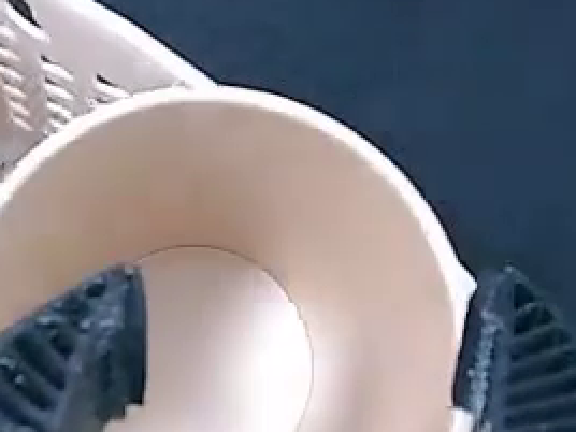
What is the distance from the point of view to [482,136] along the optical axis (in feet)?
1.12

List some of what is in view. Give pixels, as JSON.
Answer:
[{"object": "upright paper cup", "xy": [198, 381]}]

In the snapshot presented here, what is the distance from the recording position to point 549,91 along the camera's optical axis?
34.7 centimetres

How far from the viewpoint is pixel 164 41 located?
1.081 feet

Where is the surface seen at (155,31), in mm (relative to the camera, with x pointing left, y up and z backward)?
(46, 64, -329)

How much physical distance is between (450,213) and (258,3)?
0.324 feet

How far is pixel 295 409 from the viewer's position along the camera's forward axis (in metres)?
0.20

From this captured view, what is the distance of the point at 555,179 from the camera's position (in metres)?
0.34

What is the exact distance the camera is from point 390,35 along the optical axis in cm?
34.2

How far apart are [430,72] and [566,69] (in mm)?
50

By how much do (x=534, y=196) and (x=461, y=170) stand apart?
0.03m

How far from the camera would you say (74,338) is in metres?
0.12

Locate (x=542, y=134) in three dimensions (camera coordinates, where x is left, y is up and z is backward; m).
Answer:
(-0.089, 0.029, -0.344)

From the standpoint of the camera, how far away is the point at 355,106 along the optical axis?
1.101 feet
